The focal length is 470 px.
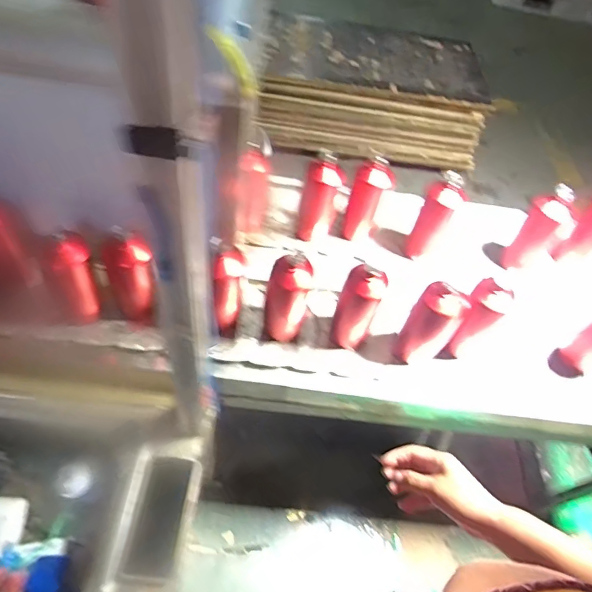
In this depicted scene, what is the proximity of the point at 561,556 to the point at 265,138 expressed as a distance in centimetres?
160.7

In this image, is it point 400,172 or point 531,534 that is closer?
point 531,534

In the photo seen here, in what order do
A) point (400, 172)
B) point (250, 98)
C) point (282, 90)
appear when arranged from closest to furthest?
point (250, 98)
point (282, 90)
point (400, 172)

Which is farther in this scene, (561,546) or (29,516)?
(29,516)

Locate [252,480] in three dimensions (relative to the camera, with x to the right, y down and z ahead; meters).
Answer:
(-0.123, 0.528, 1.329)

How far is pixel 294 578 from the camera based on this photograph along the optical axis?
1.251m

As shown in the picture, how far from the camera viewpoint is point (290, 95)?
2022 millimetres

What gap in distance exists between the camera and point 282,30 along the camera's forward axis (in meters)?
2.220

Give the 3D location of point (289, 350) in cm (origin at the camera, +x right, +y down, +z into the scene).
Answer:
(-1.3, 10.0, 85.1)

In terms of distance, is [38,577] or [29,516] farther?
[29,516]

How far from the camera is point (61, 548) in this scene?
29.24 inches

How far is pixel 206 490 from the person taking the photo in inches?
51.01

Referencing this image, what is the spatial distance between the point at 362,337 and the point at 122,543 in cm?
51.0

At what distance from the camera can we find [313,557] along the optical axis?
1.274 metres

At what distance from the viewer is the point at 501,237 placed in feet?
3.646

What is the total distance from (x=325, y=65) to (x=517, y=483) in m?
1.825

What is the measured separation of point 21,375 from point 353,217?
2.356 ft

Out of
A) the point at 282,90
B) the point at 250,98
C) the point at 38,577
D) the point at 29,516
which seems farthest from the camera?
the point at 282,90

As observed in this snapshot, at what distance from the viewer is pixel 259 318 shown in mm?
867

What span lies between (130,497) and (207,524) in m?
0.659

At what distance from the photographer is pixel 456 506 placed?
1.705 feet

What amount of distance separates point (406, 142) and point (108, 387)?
187.9 centimetres

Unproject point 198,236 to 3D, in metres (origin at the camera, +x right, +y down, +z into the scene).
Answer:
(-0.090, -0.054, 0.425)
